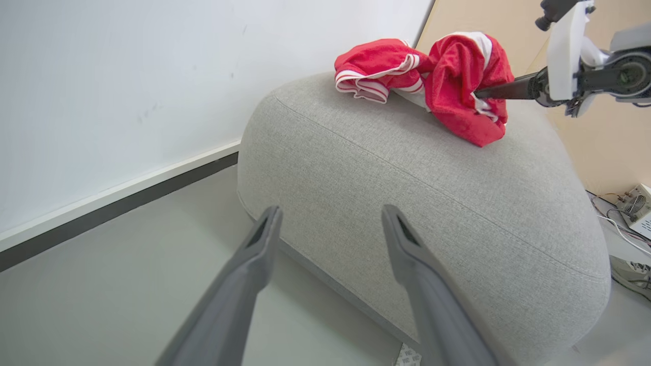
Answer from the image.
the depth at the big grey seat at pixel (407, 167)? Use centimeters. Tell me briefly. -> About 30.4 cm from the camera.
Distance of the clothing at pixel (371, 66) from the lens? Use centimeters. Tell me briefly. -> Approximately 32.5 cm.
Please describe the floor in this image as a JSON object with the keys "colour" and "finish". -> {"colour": "grey", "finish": "smooth"}
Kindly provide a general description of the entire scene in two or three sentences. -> A large, rounded, grey upholstered piece of furniture stands near a white wall, with a crumpled red and white cloth item lying on top of it. A robotic arm reaches in from the upper right and touches the fabric, while two grey gripper fingers extend from the bottom of the view. Some cables and electrical equipment are visible at the right edge.
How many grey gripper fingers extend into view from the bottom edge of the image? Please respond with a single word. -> Two
